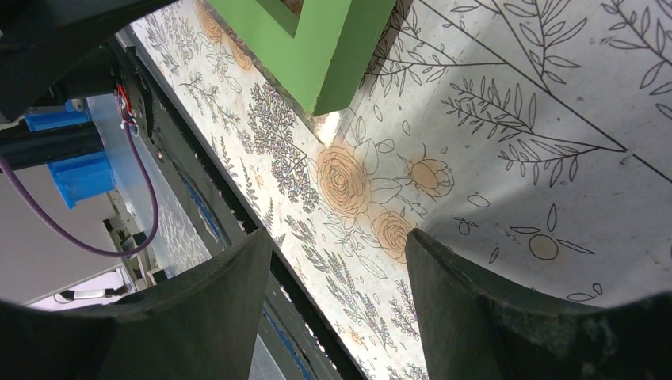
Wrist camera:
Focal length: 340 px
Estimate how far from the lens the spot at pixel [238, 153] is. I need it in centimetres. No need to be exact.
26 centimetres
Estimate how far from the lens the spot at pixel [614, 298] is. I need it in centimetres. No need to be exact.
10 centimetres
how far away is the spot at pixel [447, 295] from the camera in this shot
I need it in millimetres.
90 millimetres
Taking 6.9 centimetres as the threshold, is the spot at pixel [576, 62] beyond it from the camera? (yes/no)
yes
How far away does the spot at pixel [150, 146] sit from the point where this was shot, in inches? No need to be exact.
18 inches
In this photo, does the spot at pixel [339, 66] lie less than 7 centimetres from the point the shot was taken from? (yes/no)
no
